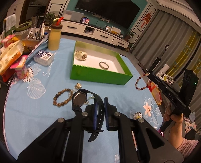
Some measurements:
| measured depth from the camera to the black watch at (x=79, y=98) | 0.13 metres |
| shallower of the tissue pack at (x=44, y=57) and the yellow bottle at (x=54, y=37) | the tissue pack |
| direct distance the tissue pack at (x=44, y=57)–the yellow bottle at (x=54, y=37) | 0.13 metres |
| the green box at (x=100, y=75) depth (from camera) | 0.29 metres |
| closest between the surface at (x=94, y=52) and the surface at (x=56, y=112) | the surface at (x=56, y=112) |
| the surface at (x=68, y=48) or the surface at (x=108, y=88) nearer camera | the surface at (x=108, y=88) |
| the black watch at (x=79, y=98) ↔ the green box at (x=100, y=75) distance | 0.17 metres |
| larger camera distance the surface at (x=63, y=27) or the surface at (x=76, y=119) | the surface at (x=63, y=27) |
